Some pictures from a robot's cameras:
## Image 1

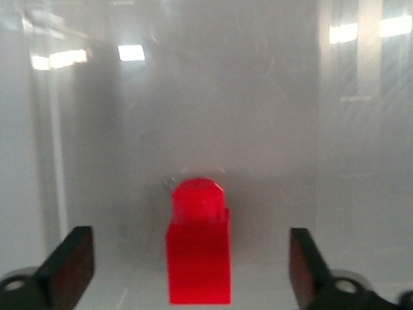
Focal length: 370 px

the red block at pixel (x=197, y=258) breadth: 3.1 cm
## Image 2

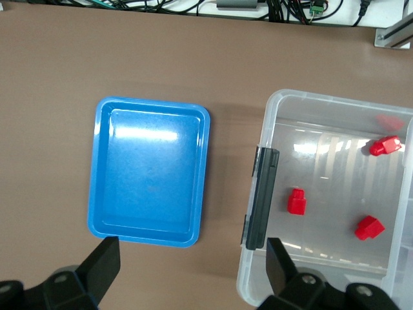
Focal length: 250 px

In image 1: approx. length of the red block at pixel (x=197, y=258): 6.2 cm
